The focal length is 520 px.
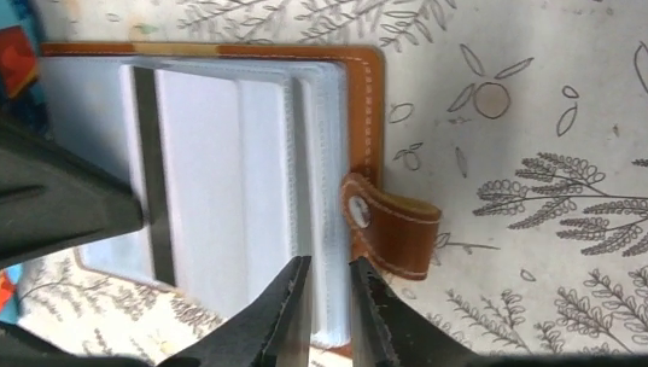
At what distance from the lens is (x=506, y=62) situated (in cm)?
13.0

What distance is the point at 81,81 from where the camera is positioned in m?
0.211

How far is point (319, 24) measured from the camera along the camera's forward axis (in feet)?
0.507

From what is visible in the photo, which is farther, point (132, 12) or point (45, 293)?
point (45, 293)

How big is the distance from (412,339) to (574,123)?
73 mm

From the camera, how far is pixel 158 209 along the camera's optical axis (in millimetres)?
200

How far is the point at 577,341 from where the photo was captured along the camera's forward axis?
0.455ft

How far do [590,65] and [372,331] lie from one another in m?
0.081

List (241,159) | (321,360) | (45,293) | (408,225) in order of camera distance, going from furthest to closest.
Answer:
(45,293) → (321,360) → (241,159) → (408,225)

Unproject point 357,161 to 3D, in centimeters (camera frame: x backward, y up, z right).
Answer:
(-15.7, 0.7, 1.0)

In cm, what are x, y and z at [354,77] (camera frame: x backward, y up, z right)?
(-15.1, 3.0, 0.9)

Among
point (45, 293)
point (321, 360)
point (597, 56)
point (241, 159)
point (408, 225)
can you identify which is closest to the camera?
point (597, 56)

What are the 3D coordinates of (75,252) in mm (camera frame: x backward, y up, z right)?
(-260, -35, -124)

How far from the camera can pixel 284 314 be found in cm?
9.7

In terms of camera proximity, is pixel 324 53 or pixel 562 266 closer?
pixel 562 266

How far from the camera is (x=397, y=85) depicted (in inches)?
5.77

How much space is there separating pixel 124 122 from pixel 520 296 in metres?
0.150

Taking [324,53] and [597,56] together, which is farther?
[324,53]

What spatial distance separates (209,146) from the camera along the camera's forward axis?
6.86 inches

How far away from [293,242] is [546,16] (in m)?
0.094

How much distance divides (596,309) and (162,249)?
15.3 centimetres

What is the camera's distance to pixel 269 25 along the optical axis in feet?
0.538

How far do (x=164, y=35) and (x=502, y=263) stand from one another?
0.453ft
